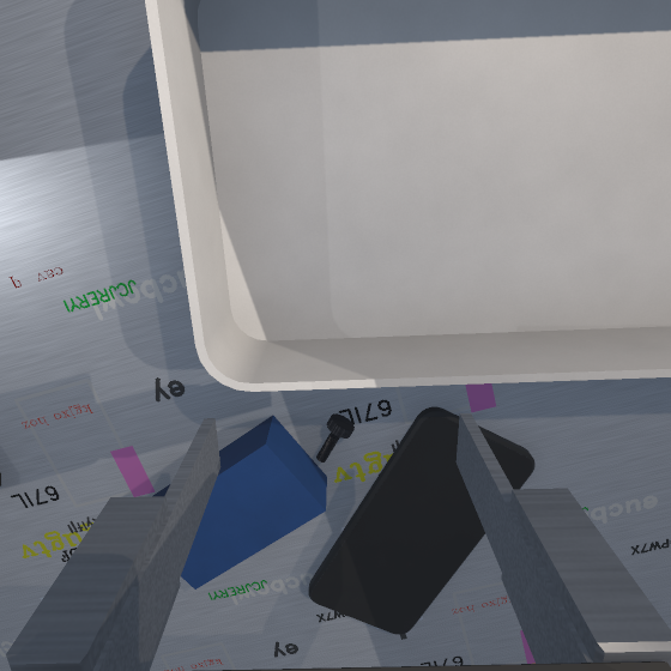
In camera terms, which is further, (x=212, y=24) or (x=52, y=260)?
(x=52, y=260)

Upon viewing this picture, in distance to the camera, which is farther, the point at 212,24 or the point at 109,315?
the point at 109,315

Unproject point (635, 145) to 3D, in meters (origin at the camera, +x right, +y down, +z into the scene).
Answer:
(0.134, -0.085, 0.216)

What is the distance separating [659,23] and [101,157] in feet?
0.810

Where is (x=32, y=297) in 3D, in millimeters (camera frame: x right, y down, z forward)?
(-152, -19, 244)

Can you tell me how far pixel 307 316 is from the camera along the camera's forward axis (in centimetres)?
24.4

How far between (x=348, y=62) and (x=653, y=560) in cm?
33.1

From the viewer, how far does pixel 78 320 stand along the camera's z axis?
24.8cm

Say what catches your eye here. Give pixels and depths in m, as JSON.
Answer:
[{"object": "bolt", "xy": [337, 429], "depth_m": 0.253}, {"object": "phone", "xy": [410, 527], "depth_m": 0.281}, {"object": "block", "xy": [254, 500], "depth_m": 0.249}, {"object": "bin", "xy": [421, 188], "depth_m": 0.223}]

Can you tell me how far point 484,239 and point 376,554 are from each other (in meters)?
0.190

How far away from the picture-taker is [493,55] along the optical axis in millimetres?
205

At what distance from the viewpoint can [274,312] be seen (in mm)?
243

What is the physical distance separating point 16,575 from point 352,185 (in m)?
0.314

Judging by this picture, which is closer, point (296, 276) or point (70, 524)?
point (296, 276)

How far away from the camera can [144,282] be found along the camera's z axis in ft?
0.791

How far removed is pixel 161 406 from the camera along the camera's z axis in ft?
0.867

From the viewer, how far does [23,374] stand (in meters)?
0.258

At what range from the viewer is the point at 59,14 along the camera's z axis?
203 millimetres
